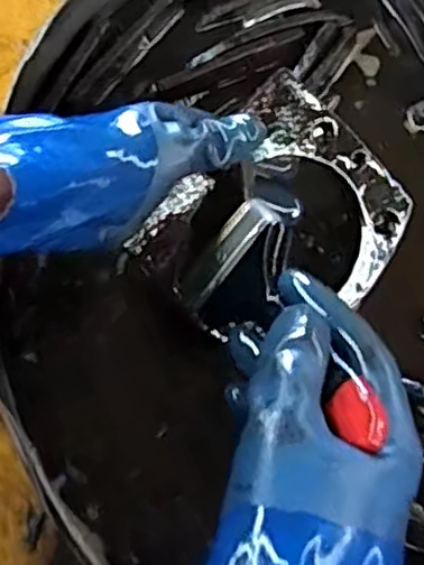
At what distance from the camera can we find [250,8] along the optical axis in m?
0.581

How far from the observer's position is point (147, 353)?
536 millimetres

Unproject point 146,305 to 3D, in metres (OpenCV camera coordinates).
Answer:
(-0.046, 0.014, 0.535)

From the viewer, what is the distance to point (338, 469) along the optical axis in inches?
12.47

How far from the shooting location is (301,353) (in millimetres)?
343

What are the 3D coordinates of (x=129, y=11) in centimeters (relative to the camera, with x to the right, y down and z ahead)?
(-6.6, -21.7, 58.2)

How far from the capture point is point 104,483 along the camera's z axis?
0.520 metres

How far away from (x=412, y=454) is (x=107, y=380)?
249mm

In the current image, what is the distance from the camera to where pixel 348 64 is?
582mm

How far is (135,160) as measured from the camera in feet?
1.336

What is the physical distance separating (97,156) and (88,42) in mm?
195

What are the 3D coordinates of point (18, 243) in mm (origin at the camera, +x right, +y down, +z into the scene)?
(-99, -21, 387)

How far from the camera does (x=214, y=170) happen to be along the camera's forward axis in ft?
1.491

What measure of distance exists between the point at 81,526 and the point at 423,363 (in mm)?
240

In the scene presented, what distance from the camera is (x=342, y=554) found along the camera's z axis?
0.315 metres

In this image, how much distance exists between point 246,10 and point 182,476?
34.9 centimetres

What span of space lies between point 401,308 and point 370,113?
151 millimetres
